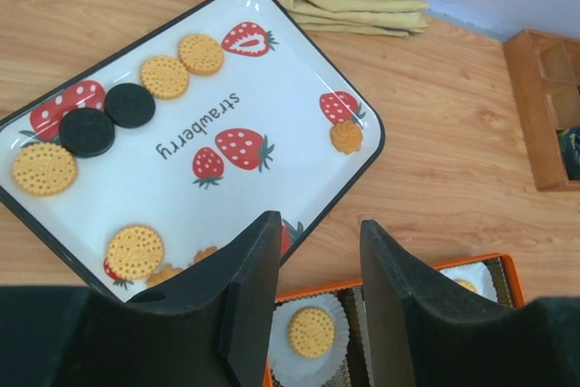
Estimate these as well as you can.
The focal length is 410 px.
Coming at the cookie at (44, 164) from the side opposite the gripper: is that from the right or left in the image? left
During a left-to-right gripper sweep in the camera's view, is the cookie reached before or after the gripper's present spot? before
